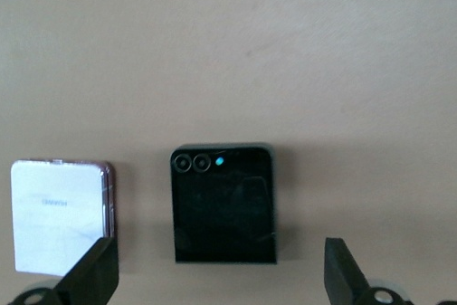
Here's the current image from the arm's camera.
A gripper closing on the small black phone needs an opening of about 6.9 cm.
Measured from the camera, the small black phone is 23.6 cm away.
